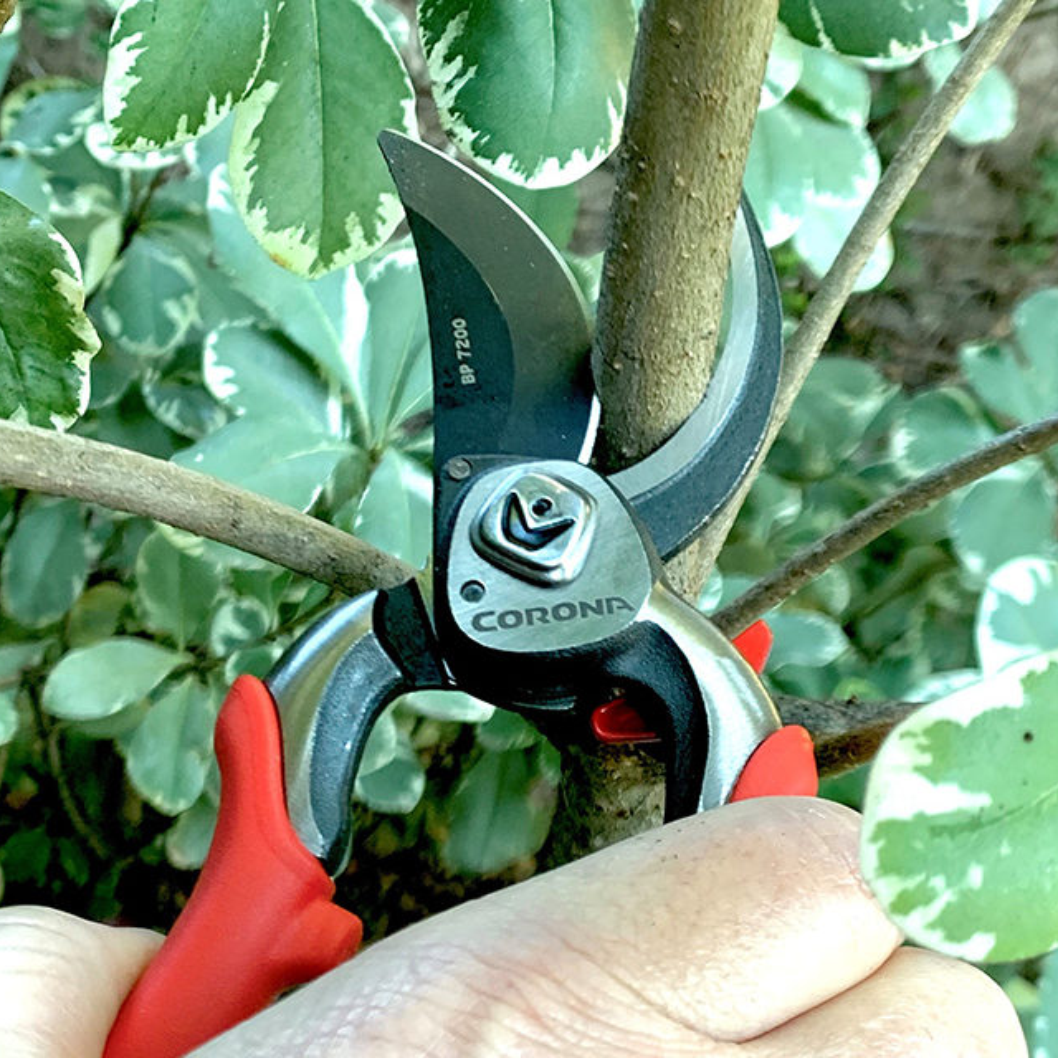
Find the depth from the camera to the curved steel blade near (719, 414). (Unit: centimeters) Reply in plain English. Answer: Maybe 32.2 centimeters.
